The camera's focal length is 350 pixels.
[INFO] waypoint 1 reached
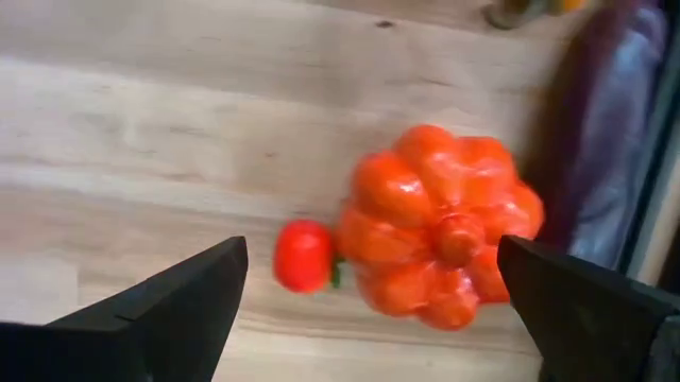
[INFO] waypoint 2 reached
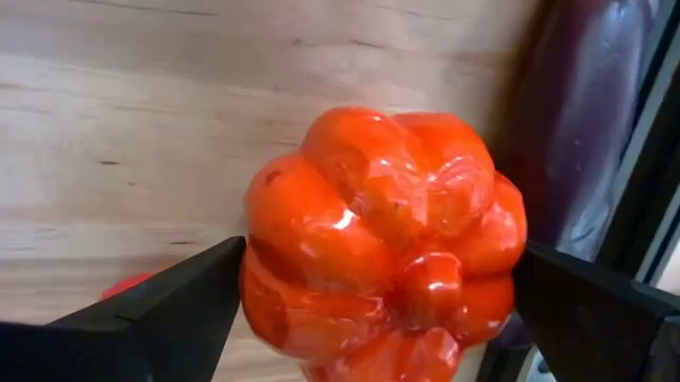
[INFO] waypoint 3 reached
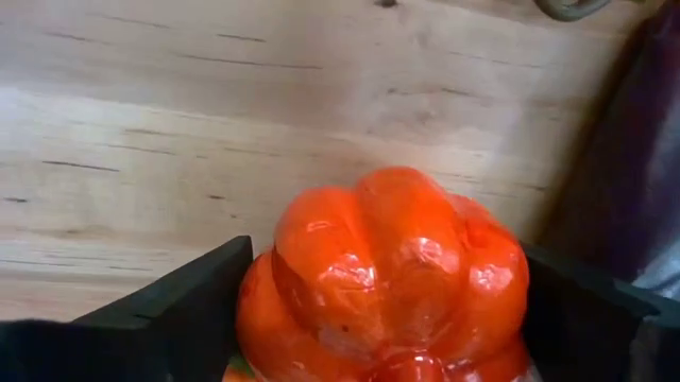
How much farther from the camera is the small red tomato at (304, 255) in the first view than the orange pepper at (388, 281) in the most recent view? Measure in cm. 9.4 centimetres.
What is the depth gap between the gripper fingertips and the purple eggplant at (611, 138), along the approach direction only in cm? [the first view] About 4.9 centimetres.
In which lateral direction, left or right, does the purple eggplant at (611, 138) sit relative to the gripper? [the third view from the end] Right.
